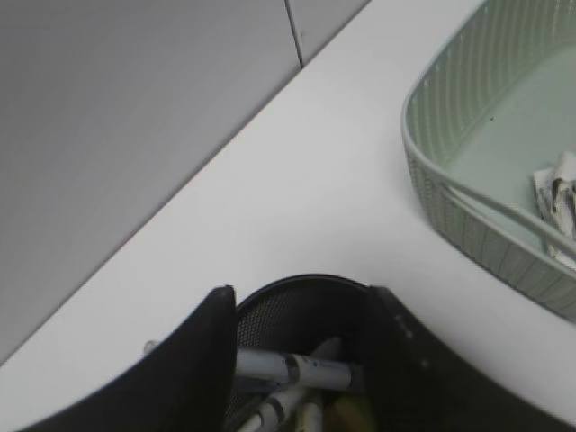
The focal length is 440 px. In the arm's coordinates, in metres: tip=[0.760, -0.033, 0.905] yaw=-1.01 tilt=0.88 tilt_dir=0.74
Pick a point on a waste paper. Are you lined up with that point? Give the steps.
Waste paper: pixel (560, 193)
Spot straight below the gripper: (322, 355)
Offset right in the image ≈ 0.117 m
Offset up in the image ≈ 0.086 m
Image right, in the arm's axes = (cos(yaw), sin(yaw)) = (cos(-1.01), sin(-1.01)) = (0.532, -0.847)
Image up, in the arm's axes = (-sin(yaw), cos(yaw)) = (0.847, 0.532)
Move = offset right × image right + offset up × image up = 0.117 × (0.532, -0.847) + 0.086 × (0.847, 0.532) = (0.135, -0.053) m
Goal = tip + move = (0.760, -0.033) + (0.135, -0.053) = (0.895, -0.086) m
Distance to move = √(0.135² + (-0.053)²) = 0.145 m
Lined up (within 0.02 m)? 0.145 ≥ 0.02, so no
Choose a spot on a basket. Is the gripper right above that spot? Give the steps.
Basket: pixel (459, 226)
Spot straight below the gripper: (322, 355)
Offset right in the image ≈ 0.060 m
Offset up in the image ≈ 0.060 m
Image right, in the arm's axes = (cos(yaw), sin(yaw)) = (cos(-1.01), sin(-1.01)) = (0.532, -0.847)
Image up, in the arm's axes = (-sin(yaw), cos(yaw)) = (0.847, 0.532)
Move = offset right × image right + offset up × image up = 0.060 × (0.532, -0.847) + 0.060 × (0.847, 0.532) = (0.083, -0.019) m
Goal = tip + move = (0.760, -0.033) + (0.083, -0.019) = (0.843, -0.052) m
Distance to move = √(0.083² + (-0.019)²) = 0.085 m
Lined up (within 0.02 m)? 0.085 ≥ 0.02, so no
